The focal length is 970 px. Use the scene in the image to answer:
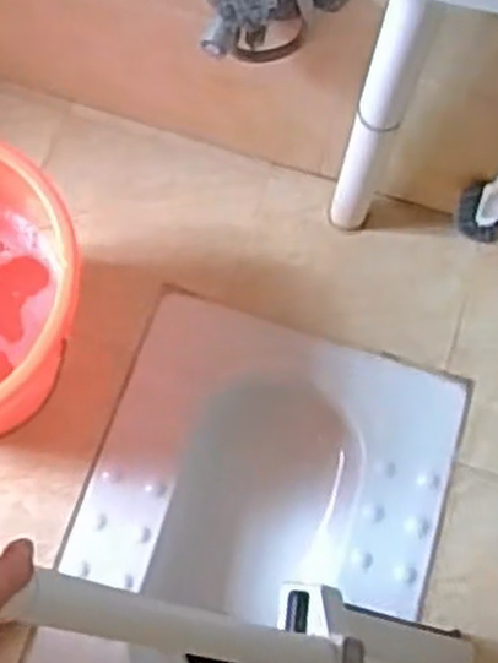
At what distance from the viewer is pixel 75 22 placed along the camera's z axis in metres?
1.158

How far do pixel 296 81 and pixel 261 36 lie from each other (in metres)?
0.163

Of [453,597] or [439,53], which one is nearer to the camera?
[439,53]

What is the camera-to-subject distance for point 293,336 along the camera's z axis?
1.267 metres

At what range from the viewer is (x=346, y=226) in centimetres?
129.0

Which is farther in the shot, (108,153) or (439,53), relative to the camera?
(108,153)

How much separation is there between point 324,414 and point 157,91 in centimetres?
46.6

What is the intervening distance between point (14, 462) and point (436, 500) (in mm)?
514

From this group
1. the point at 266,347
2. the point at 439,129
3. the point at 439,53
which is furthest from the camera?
the point at 266,347

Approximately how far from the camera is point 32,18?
1.191 m

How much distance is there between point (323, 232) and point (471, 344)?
0.780ft

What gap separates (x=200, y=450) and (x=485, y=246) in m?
0.455

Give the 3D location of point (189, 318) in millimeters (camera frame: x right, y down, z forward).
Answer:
(-78, -18, 1265)

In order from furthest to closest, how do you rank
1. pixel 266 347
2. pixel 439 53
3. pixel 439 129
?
pixel 266 347
pixel 439 129
pixel 439 53

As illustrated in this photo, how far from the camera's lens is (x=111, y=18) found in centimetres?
112.1

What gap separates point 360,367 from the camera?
1256 mm

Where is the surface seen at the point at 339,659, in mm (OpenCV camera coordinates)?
(74, 274, 840)

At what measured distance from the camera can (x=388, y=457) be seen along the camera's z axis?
1.218m

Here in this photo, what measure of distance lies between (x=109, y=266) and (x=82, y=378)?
15.3 centimetres

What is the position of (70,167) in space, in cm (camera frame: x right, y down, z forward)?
(-24.0, -22.1, 128.7)

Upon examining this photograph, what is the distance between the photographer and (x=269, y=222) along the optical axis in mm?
1291

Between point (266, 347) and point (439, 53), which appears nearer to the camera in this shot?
point (439, 53)

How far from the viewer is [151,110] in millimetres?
1284
